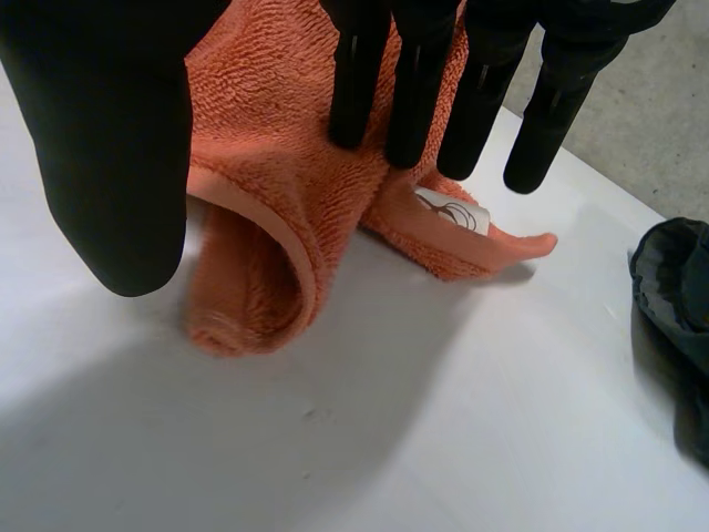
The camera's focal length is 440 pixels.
When you look at this picture and think about how far things are from the camera, which would you say is nearer, point <348, 300> or point <644, 289>? Return JSON.
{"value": "point <348, 300>"}
Give me the range from the camera to point <579, 115>. Give it in inches. Return JSON.
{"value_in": 21.0}
How far back from the lens is point <277, 331> (inches)? Return JSON.
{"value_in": 4.9}
